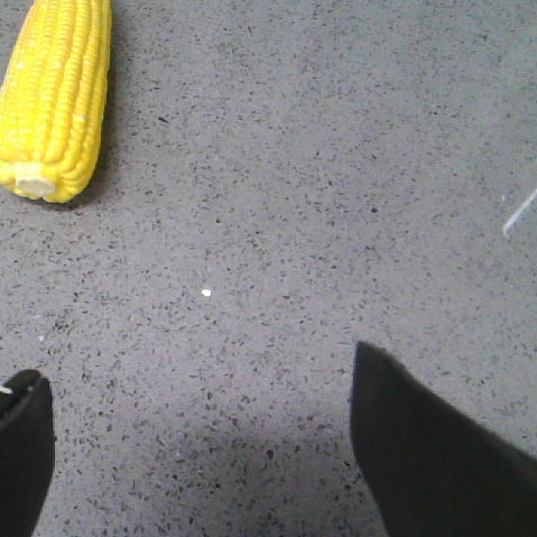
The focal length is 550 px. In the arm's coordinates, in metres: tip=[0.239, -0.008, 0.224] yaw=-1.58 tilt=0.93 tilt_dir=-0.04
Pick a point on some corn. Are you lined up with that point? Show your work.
Corn: pixel (45, 125)
Spot straight below the gripper: (198, 499)
Gap right in the image ≈ -0.068 m
Gap up in the image ≈ 0.146 m
Image right, in the arm's axes = (cos(yaw), sin(yaw)) = (cos(-1.58), sin(-1.58)) = (-0.009, -1.000)
Image up, in the arm's axes = (-sin(yaw), cos(yaw)) = (1.000, -0.009)
Move = gap right × image right + gap up × image up = -0.068 × (-0.009, -1.000) + 0.146 × (1.000, -0.009) = (0.147, 0.067) m
Target = tip + move = (0.239, -0.008) + (0.147, 0.067) = (0.386, 0.059) m
Distance to move = √(0.147² + 0.067²) = 0.162 m
Lined up (within 0.02 m)? 0.162 ≥ 0.02, so no
